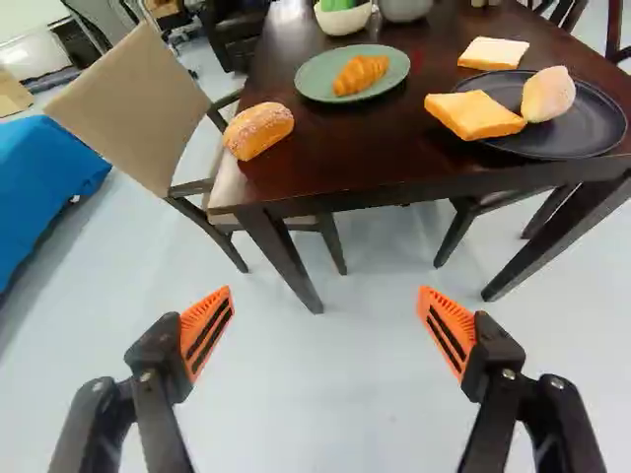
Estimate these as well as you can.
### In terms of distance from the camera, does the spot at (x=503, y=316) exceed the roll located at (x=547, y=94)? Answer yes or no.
yes

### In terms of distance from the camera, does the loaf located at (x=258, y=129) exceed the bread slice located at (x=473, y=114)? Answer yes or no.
yes

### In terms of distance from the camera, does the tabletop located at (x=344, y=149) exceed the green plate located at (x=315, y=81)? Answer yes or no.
no

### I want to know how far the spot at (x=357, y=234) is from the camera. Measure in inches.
Depth: 45.6 in.

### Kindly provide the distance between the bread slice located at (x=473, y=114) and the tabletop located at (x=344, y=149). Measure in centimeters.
Approximately 19.9 cm.

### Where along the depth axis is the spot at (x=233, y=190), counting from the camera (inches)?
Roughly 15.5 in from the viewpoint.

